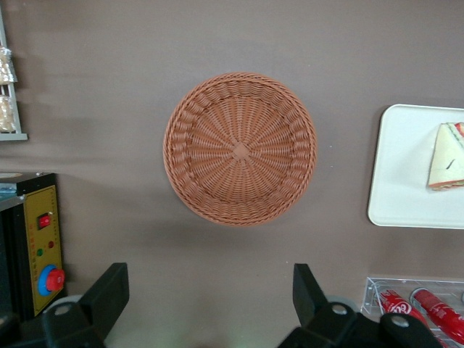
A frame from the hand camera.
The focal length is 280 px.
**Question:** Taking the basket at pixel (241, 144) as the fixed target, in which direction, right or left, must the tray at pixel (402, 201) travel within the frame?
**Answer:** left

**Question:** To get the tray at pixel (402, 201) onto the basket at pixel (241, 144), is the required image direction down or up?
**Answer:** up

**Question:** Is the basket at pixel (241, 144) too wide for a parallel gripper with a 40cm stroke? Reply YES or NO.
**Answer:** NO

